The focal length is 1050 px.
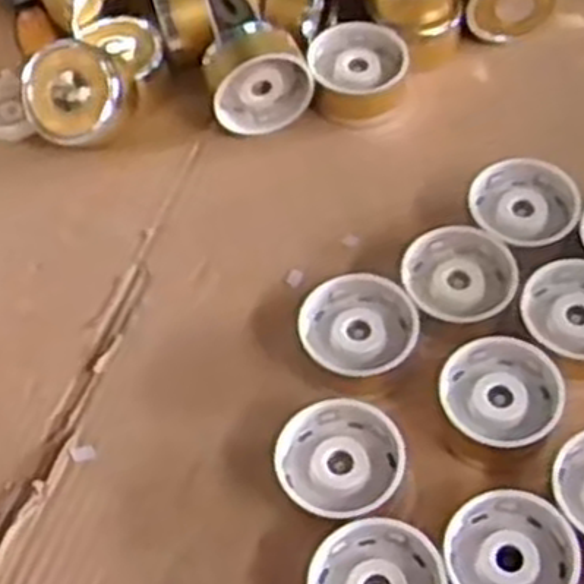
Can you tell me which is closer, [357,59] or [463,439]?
[463,439]

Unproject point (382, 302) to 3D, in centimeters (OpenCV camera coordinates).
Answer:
(5.3, 0.6, 60.5)

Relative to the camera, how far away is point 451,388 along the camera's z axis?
58.0cm

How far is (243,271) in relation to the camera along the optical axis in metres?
0.66

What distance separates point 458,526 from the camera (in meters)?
0.53

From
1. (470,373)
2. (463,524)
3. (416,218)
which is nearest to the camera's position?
(463,524)

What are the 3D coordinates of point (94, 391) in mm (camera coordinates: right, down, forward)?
(-113, 58, 614)

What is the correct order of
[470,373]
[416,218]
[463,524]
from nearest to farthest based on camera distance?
[463,524], [470,373], [416,218]

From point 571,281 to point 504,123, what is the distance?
0.15 metres

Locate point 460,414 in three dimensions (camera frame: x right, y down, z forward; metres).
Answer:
(0.091, 0.067, 0.564)

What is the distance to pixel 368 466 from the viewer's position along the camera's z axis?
550 millimetres

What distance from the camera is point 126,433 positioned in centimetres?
59.8

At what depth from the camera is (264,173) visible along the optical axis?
2.272ft

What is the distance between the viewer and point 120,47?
71.8 centimetres

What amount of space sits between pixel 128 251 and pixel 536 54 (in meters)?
0.30

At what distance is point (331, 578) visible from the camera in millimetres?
524

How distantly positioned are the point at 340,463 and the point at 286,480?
0.099 ft

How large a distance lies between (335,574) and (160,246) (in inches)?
9.69

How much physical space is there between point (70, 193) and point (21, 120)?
7.2 cm

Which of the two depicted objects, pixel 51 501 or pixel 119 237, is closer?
pixel 51 501

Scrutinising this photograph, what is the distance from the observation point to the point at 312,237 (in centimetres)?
66.5

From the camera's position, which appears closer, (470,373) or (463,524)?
(463,524)

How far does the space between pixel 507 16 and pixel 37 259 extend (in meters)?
0.34
